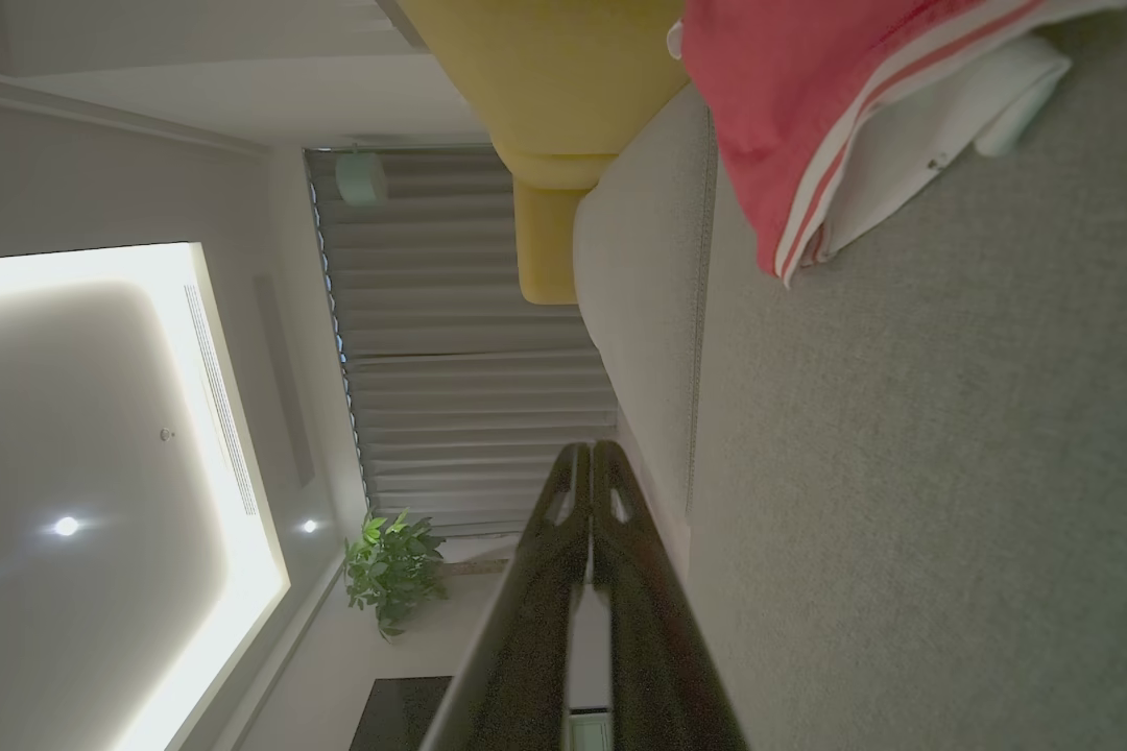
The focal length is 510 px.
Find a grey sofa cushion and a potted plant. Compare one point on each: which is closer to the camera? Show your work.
Grey sofa cushion: pixel (643, 215), depth ≈ 69.3 cm
Potted plant: pixel (392, 559), depth ≈ 340.1 cm
Compare the depths: 69.3 < 340.1
Closer: grey sofa cushion
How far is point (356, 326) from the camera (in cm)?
372.4
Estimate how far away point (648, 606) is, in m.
0.067
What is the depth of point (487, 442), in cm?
405.6
